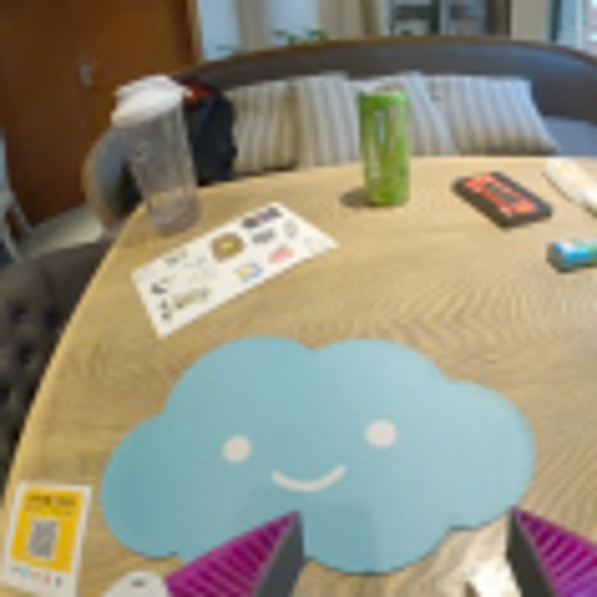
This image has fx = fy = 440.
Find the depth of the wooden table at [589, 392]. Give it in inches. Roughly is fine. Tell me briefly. About 11 inches.
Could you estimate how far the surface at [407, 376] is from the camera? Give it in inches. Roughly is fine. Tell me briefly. Its depth is about 13 inches.
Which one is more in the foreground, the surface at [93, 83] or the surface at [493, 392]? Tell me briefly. The surface at [493, 392].
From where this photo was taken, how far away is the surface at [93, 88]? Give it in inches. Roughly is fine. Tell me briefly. I'd say 104 inches.
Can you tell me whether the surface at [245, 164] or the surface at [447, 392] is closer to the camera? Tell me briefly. the surface at [447, 392]
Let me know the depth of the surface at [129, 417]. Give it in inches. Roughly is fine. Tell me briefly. The camera is 14 inches from the surface at [129, 417].
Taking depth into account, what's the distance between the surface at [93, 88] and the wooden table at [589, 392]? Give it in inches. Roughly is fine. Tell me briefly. They're about 132 inches apart.
